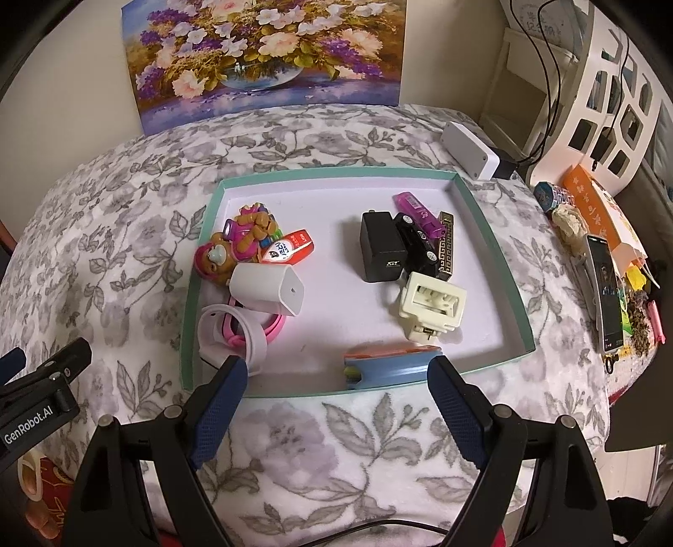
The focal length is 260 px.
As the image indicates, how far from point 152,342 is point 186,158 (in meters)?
0.300

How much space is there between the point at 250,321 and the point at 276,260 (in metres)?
0.065

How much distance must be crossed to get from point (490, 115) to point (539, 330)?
0.576 m

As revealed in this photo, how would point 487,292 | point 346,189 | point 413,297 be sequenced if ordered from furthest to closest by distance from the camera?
1. point 346,189
2. point 487,292
3. point 413,297

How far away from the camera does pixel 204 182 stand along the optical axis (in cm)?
30.0

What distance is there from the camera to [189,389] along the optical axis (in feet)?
0.540

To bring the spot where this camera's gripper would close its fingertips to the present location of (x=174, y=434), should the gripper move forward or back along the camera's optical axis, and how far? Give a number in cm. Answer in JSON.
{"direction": "back", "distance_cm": 7.1}

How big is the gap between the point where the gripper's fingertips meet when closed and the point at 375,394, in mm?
77

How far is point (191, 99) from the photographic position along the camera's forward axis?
37.1 cm

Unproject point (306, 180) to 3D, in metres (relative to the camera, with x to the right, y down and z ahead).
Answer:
(-0.032, -0.124, 0.275)

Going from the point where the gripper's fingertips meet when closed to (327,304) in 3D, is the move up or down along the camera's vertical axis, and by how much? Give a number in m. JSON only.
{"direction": "up", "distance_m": 0.024}

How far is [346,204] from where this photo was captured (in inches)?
10.80

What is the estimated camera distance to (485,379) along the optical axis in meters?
0.187

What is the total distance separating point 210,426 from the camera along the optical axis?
0.071 m

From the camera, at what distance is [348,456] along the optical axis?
16.1 cm

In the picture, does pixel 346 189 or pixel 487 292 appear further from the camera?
pixel 346 189

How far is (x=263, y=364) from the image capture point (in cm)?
19.3

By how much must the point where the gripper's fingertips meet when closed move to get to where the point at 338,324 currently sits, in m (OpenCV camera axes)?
(0.001, -0.008, 0.081)

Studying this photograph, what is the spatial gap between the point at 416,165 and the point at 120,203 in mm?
465

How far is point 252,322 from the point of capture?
0.174 m

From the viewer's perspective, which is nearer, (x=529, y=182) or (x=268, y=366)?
(x=268, y=366)

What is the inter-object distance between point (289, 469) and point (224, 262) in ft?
0.556

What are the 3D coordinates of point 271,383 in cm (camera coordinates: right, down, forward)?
(-5.0, 7.3, 18.7)

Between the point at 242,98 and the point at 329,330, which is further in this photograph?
the point at 242,98

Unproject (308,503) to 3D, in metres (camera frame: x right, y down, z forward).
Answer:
(-0.020, 0.159, 0.143)

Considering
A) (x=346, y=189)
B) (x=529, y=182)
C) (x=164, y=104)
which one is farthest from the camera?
(x=164, y=104)

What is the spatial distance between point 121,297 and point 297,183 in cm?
24.5
